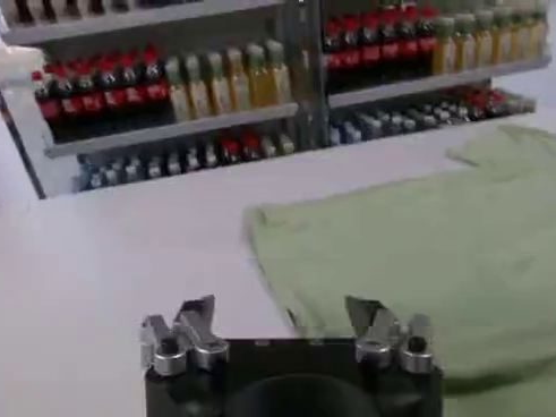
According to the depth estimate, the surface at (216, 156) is 142.0 cm from the camera.
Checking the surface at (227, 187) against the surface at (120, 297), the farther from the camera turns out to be the surface at (227, 187).
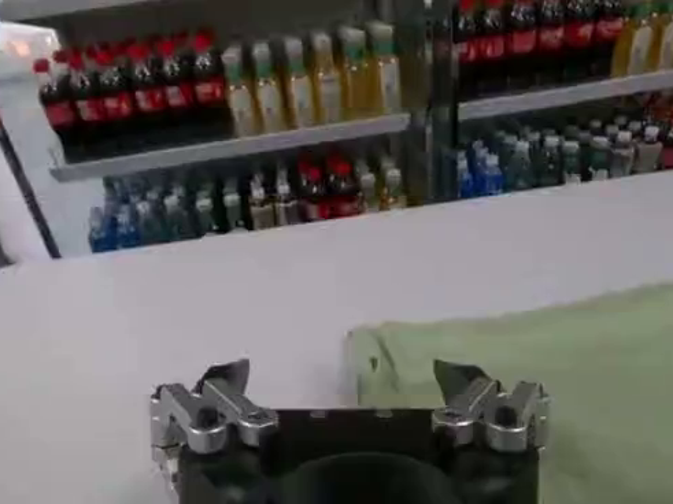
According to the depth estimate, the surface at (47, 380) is 29.2 cm from the camera.
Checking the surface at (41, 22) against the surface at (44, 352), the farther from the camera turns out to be the surface at (41, 22).
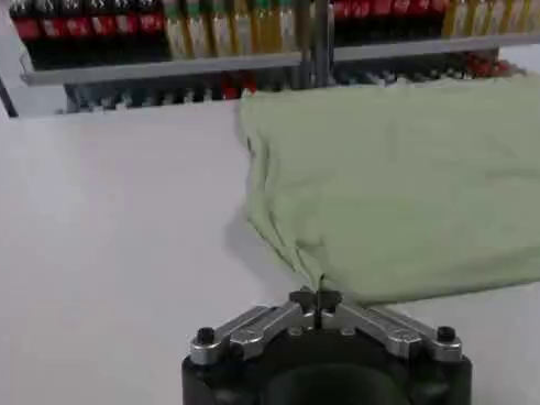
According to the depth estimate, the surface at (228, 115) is 54.1 cm from the camera.
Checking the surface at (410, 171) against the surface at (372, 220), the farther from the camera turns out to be the surface at (410, 171).
